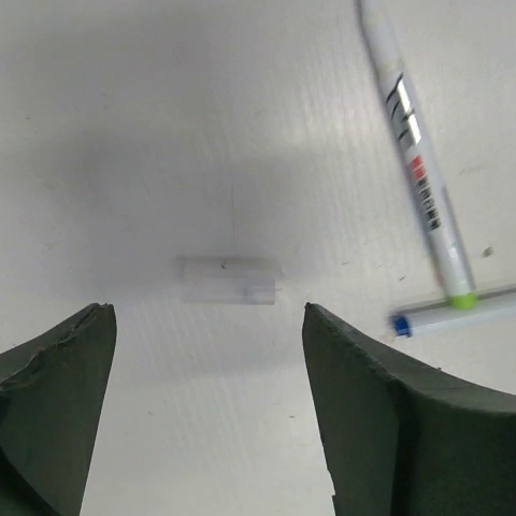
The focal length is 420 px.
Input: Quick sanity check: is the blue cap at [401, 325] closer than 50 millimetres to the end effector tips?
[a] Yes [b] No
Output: b
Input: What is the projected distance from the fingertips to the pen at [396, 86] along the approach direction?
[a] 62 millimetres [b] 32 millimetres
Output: a
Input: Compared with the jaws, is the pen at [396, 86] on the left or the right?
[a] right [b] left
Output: a
